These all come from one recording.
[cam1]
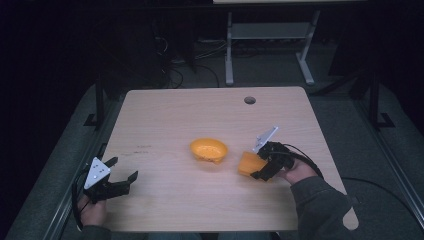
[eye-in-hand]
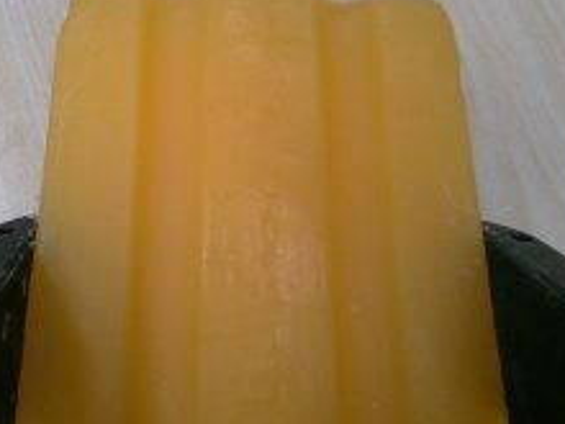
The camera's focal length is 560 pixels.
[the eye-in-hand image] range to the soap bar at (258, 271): 0.079 m.
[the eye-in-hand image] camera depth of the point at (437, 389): 0.080 m.
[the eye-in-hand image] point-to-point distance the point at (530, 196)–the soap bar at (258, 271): 0.116 m.
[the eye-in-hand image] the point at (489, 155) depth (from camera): 0.170 m.
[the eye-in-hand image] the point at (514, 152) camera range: 0.171 m.
